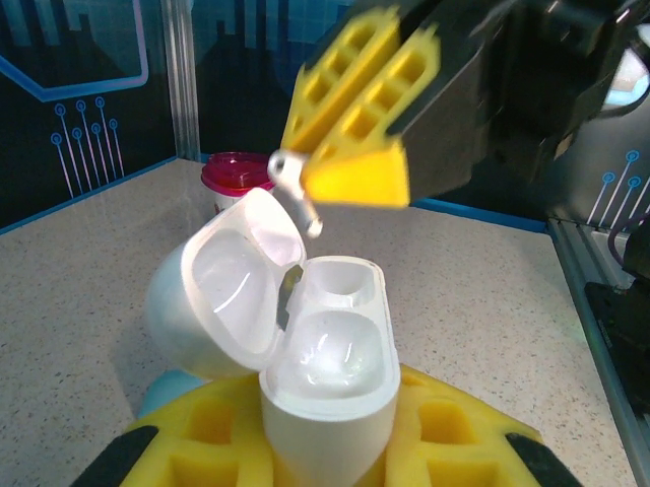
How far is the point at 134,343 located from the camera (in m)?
0.362

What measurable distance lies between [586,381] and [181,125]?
2.623ft

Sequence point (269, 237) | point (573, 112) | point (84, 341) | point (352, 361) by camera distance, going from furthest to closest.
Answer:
point (84, 341), point (573, 112), point (269, 237), point (352, 361)

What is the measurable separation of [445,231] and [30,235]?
57.6 centimetres

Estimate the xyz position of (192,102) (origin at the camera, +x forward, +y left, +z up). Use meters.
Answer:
(0.806, 0.271, 0.287)

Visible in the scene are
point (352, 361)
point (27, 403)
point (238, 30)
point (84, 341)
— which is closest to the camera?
point (352, 361)

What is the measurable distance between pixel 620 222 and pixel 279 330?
2.533 feet

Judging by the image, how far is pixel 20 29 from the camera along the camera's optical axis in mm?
510

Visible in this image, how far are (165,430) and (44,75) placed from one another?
0.666 meters

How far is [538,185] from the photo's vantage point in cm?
67.0

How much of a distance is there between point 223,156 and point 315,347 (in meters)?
0.455

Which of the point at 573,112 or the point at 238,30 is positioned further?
the point at 238,30

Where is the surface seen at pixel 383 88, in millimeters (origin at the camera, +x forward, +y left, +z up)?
(130, -19, 51)

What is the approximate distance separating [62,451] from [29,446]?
2.4cm

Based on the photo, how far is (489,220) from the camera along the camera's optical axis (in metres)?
0.693

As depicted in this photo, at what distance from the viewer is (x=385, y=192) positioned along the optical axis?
138 mm

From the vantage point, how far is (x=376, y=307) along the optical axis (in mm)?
77

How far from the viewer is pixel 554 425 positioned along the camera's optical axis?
320 mm

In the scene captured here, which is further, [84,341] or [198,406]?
[84,341]

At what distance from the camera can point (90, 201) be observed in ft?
1.980

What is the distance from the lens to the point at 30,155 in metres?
0.557

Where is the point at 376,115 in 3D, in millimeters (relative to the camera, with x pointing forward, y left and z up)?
(127, -16, 41)

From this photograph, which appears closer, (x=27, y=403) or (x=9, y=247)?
(x=27, y=403)
